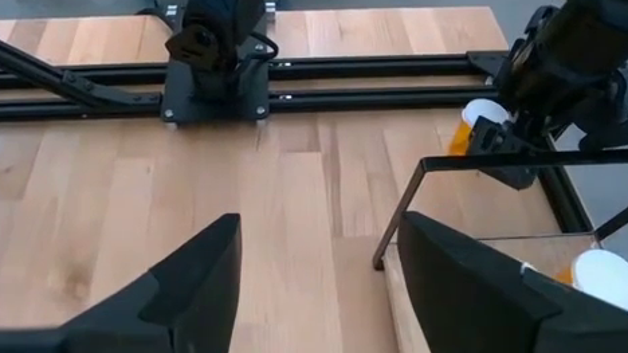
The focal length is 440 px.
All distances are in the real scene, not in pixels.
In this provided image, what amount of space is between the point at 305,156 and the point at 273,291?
15.9 cm

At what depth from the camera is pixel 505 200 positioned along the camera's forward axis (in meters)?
0.49

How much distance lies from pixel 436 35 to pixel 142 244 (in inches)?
18.92

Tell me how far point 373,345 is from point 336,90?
0.952ft

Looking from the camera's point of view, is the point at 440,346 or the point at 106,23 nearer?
the point at 440,346

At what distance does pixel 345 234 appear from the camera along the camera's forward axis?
1.488 feet

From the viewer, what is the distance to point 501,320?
0.07 metres

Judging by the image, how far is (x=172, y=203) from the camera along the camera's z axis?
17.97 inches

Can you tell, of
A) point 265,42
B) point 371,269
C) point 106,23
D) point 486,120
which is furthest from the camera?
point 106,23

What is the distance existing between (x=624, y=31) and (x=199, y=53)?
351mm

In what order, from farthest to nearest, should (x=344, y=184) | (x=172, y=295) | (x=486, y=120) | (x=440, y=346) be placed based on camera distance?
(x=344, y=184)
(x=486, y=120)
(x=440, y=346)
(x=172, y=295)

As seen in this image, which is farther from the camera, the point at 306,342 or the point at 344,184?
the point at 344,184

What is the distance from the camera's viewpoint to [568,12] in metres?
0.30

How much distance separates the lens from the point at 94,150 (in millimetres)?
483

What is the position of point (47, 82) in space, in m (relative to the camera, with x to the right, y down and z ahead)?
(-0.294, -0.103, 0.449)

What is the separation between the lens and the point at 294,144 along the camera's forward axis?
19.96 inches

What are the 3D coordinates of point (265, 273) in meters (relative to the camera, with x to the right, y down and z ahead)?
(-0.049, 0.094, 0.426)

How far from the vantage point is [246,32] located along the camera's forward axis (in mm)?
431

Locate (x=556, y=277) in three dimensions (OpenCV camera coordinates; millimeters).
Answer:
(192, 80, 364)

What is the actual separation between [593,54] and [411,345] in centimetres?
25.1

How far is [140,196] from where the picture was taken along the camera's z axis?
45.7 centimetres

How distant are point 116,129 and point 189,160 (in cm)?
10.4
